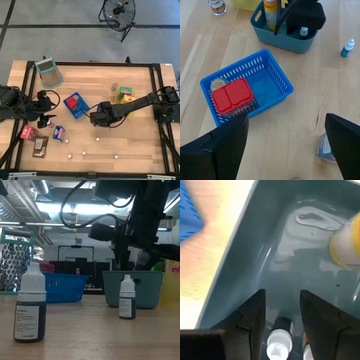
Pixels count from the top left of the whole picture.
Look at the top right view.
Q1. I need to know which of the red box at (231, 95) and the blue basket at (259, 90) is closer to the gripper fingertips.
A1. The red box

